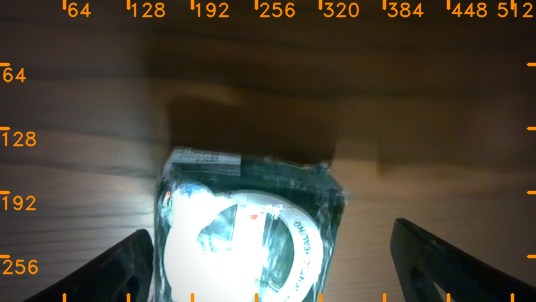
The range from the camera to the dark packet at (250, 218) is 80 mm.
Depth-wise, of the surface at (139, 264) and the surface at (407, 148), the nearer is the surface at (139, 264).
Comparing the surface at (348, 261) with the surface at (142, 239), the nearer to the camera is the surface at (142, 239).
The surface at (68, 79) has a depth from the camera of 94 mm.
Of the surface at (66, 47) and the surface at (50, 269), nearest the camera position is the surface at (66, 47).
